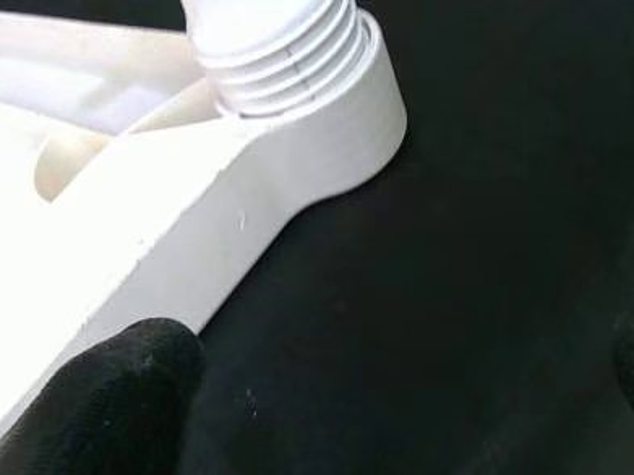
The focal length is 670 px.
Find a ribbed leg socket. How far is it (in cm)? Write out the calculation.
Position in the image: (291, 55)
Edge pixels: (219, 104), (357, 11)
Size in pixels = √((357 − 219)² + (104 − 11)²) = 166 px
Physical size ≈ 5.2 cm
Depth = focal length × physical size ÷ size in pixels = 670 × 5.2 ÷ 166 = 21.0 cm
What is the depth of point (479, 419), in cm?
18.5
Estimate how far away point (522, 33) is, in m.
0.271
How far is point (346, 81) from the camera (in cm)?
20.7
